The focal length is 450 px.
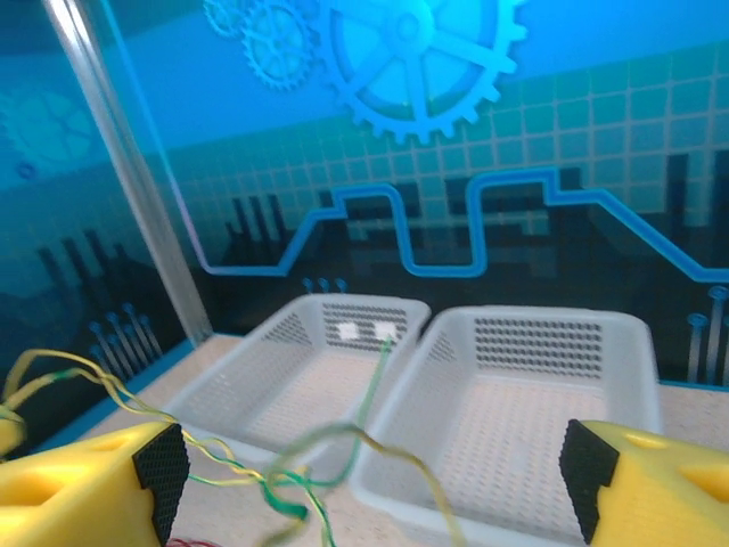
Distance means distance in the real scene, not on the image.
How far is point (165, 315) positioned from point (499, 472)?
764 mm

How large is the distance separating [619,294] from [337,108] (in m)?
0.465

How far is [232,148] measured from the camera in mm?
773

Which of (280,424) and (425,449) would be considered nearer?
(425,449)

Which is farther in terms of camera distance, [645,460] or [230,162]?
[230,162]

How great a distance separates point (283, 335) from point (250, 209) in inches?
9.50

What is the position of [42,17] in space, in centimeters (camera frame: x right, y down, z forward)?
(-55.1, -44.4, 75.4)

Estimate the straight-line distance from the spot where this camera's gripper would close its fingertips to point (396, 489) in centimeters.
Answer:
42.2

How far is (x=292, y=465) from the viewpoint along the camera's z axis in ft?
1.514

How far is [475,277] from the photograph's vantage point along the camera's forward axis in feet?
2.183

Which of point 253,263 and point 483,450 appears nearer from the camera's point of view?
point 483,450

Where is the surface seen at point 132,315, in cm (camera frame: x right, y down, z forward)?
(-47.6, 7.6, 90.5)

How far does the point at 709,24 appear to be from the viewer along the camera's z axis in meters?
0.431

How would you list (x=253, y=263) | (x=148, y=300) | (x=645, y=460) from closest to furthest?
(x=645, y=460), (x=253, y=263), (x=148, y=300)

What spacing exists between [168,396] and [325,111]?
22.44 inches

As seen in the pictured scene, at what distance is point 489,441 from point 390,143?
1.381ft

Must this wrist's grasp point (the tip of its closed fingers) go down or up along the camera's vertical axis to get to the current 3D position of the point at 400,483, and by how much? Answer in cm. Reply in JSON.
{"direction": "down", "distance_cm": 18.7}

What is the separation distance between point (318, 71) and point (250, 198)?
267 mm

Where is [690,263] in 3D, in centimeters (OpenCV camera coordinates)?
(38.7, -1.7, 52.6)

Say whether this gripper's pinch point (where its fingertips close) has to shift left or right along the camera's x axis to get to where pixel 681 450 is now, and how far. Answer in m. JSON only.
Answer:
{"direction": "right", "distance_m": 0.052}

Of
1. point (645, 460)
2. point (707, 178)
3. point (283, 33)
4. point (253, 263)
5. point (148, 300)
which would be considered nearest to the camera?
point (645, 460)

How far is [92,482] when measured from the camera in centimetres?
6.7

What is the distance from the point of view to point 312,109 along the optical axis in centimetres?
67.0

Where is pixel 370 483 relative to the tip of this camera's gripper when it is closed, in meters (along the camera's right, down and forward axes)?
(0.003, 0.163, 0.334)

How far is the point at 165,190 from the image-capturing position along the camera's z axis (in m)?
0.898

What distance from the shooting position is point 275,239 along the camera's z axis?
820 millimetres

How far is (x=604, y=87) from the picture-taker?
49.2 cm
